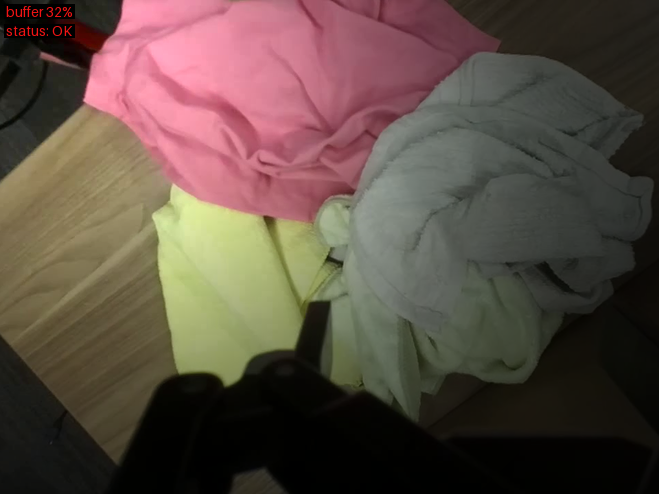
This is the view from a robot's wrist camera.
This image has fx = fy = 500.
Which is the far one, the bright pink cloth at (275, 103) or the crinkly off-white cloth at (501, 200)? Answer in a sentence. The farther one is the bright pink cloth.
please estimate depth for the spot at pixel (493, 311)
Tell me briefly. Roughly 13.5 inches.
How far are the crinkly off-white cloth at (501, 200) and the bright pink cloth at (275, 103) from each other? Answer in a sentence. I get 6.9 inches.
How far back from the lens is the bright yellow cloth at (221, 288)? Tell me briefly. 15.3 inches from the camera.
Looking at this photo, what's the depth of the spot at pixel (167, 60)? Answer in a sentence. That's 14.5 inches.
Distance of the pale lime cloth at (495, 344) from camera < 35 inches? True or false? true
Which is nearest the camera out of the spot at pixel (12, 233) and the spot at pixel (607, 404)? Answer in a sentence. The nearer one is the spot at pixel (607, 404).
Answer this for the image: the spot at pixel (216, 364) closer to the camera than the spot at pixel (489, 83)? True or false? false
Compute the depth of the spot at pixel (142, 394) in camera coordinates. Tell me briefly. Approximately 18.2 inches.
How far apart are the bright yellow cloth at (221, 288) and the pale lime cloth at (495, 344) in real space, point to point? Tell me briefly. ~8.2 inches
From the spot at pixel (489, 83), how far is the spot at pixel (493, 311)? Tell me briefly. Around 6.7 inches, point to point.
